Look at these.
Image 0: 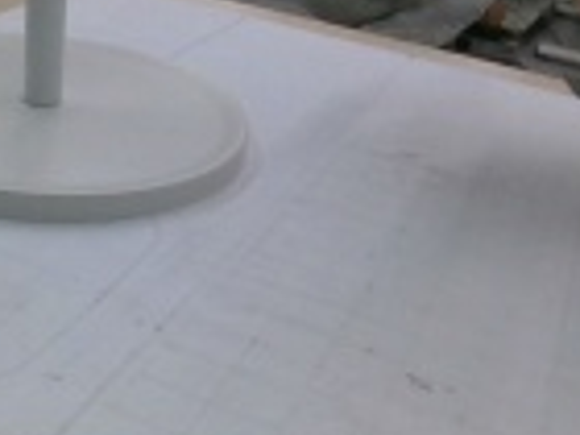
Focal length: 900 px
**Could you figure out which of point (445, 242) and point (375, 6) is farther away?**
Point (375, 6)

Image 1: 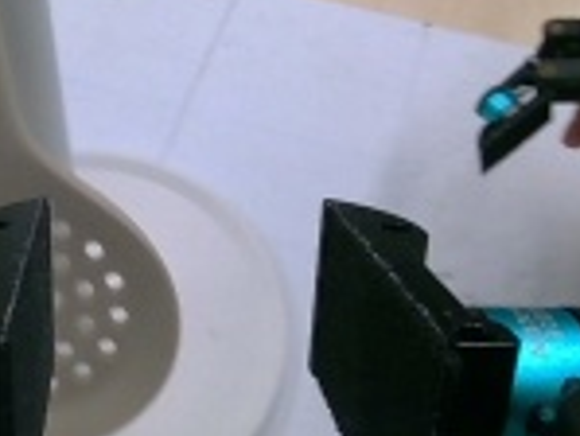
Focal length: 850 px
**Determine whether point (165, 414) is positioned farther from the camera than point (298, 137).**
Nope

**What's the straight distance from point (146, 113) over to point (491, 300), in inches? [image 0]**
7.4 inches

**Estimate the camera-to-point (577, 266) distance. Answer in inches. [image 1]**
18.9 inches

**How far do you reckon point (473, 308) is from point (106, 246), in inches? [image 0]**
5.7 inches

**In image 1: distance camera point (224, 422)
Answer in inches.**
15.2 inches

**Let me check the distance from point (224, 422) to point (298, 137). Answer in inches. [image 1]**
7.3 inches

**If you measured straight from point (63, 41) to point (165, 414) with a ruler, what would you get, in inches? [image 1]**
10.3 inches

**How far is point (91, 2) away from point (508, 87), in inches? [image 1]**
11.0 inches

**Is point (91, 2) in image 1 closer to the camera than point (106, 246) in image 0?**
Nope

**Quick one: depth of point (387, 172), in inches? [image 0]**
18.5 inches

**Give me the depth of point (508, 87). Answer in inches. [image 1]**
15.8 inches

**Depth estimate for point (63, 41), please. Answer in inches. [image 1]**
20.6 inches

